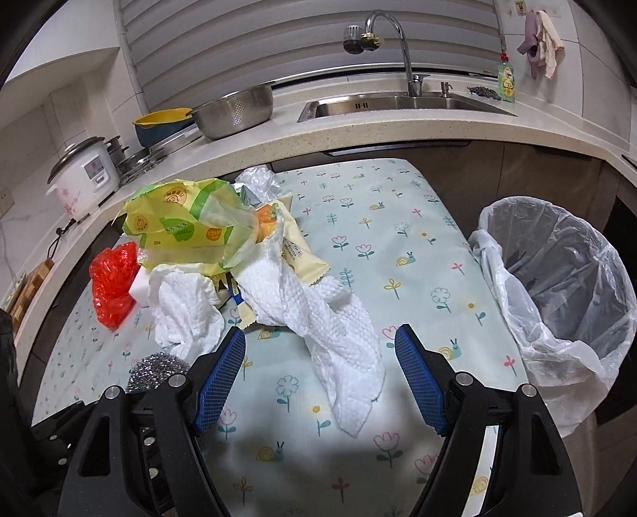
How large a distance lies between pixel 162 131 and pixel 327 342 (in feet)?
3.020

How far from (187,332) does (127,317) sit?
149 mm

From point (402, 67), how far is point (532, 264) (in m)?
0.911

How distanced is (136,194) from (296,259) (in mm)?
158

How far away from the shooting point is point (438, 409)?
6.6cm

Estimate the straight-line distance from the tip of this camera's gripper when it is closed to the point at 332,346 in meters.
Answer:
0.029

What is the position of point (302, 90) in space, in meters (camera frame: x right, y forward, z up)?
(-0.066, 0.771, 0.680)

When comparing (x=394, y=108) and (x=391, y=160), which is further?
(x=394, y=108)

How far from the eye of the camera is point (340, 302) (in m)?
0.185

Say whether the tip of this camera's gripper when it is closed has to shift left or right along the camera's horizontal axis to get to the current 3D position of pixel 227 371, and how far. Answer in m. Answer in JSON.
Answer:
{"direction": "left", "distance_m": 0.041}

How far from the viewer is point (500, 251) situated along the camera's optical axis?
182 millimetres

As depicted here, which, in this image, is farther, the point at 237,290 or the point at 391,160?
the point at 391,160

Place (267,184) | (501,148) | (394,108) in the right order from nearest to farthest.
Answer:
(267,184)
(501,148)
(394,108)

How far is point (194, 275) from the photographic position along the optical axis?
0.638 feet

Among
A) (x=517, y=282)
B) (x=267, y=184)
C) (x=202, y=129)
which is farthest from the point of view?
(x=202, y=129)

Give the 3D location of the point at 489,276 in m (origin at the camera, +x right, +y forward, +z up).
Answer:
(0.144, 0.175, -0.008)

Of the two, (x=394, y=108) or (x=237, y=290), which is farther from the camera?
(x=394, y=108)

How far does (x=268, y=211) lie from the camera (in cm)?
24.0

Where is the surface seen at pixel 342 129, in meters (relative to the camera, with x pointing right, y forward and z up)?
(0.040, 0.386, 0.242)

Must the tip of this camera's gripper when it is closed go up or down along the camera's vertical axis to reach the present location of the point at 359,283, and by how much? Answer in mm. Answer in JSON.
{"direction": "up", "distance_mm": 23}

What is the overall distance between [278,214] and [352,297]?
10.3cm

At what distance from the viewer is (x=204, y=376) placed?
7.9 centimetres

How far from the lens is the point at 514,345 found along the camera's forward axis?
0.437 ft

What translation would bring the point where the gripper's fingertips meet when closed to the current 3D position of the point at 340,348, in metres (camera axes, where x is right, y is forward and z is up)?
(0.012, 0.026, -0.016)

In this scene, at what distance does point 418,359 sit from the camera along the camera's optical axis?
9.0 centimetres

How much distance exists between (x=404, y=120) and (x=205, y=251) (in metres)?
0.388

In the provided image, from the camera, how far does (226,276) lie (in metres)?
0.219
